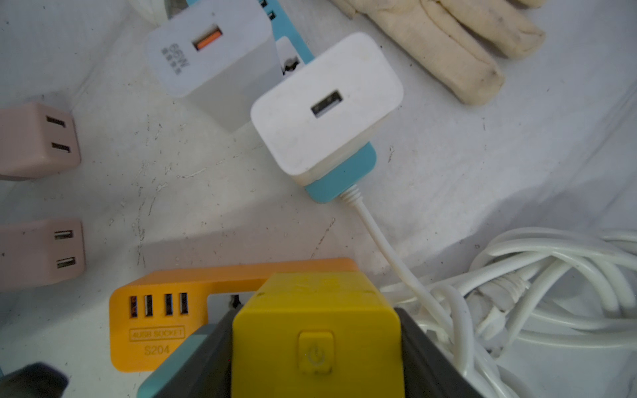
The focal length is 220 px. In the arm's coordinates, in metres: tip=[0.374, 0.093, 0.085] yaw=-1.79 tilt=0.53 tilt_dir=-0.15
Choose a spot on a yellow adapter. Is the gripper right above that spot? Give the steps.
Yellow adapter: at (317, 326)
Going straight down, the gripper lands at: (316, 322)
Offset right in the picture ≈ 0.000 m
Offset up in the picture ≈ 0.007 m
Picture right, in the arm's axes = (cos(yaw), sin(yaw)) = (cos(-1.79), sin(-1.79)) = (-0.217, -0.976)
Picture up, in the arm's axes = (-sin(yaw), cos(yaw)) = (0.976, -0.217)
Move = offset right × picture right + offset up × picture up = 0.000 × (-0.217, -0.976) + 0.007 × (0.976, -0.217) = (0.007, -0.002) m
Goal = tip + move = (0.374, 0.093) + (0.007, -0.002) = (0.381, 0.091) m
Length of the move = √(0.007² + (-0.002)²) = 0.007 m
Lined up (within 0.02 m)? 0.007 < 0.02, so yes
